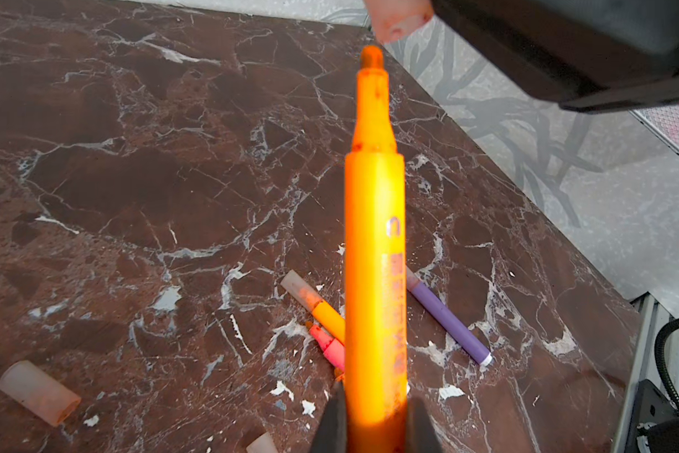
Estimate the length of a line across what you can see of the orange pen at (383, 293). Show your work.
True size ≈ 1.3 cm
Edge pixels: (346, 293), (405, 293)
Size in the image = 405 − 346 = 59 px
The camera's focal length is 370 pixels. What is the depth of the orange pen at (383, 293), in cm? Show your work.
Depth = focal length × true size / size in the image = 370 × 1.3 / 59 = 8.2 cm
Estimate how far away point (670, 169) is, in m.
0.584
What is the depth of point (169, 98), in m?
0.390
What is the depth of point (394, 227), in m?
0.086
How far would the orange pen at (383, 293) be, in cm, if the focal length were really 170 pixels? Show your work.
Depth = focal length × true size / size in the image = 170 × 1.3 / 59 = 3.7 cm
